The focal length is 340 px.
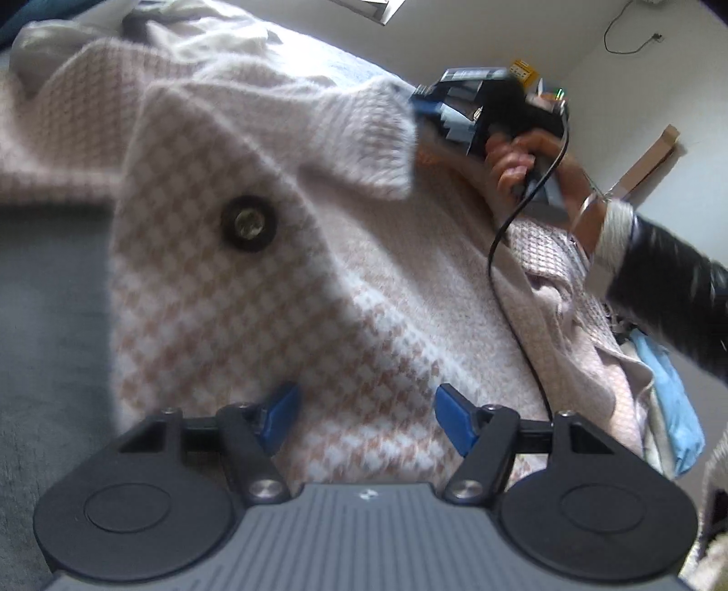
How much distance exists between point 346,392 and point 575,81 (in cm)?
278.0

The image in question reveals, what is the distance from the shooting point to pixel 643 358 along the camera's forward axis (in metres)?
0.502

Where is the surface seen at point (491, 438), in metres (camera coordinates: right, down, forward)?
(0.036, 0.036, 0.089)

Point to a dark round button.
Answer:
(248, 223)

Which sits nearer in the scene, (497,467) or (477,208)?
(497,467)

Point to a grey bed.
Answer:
(49, 318)

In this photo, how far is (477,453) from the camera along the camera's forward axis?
8.1 centimetres

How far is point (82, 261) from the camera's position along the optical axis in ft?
0.474

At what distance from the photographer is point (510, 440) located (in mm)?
88

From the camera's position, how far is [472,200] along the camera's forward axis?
446 mm

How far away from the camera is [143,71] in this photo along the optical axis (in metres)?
0.188

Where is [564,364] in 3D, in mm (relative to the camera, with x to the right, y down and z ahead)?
(226, 60, 339)

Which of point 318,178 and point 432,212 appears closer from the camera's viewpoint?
point 318,178

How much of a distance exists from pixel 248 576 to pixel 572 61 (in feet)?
9.268

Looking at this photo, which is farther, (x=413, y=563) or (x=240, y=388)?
(x=240, y=388)

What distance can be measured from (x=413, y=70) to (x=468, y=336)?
1.879m

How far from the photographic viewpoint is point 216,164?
0.134 m

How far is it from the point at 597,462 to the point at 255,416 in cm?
10.7

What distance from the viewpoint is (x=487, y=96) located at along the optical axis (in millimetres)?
291
